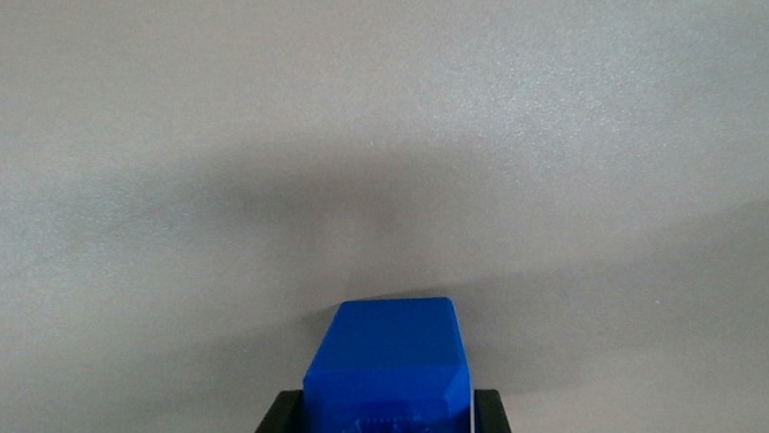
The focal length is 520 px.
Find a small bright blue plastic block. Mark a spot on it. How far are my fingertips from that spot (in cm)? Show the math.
Where the fingertips would meet: pixel (392, 402), depth: about 15.5 cm
Small bright blue plastic block: pixel (387, 377), depth: about 14.3 cm
Forward = object depth - fingertip depth = 14.3 - 15.5 = -1.2 cm
Right of the fingertips: about -0.1 cm
Down from the fingertips: about -1.1 cm
Straight-line distance = sqrt(forward^2 + right^2 + down^2) = sqrt((-1.2)^2 + (-0.1)^2 + (-1.1)^2) = 1.6 cm
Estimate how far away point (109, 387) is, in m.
0.216
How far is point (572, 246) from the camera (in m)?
0.207
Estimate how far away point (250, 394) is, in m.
0.216
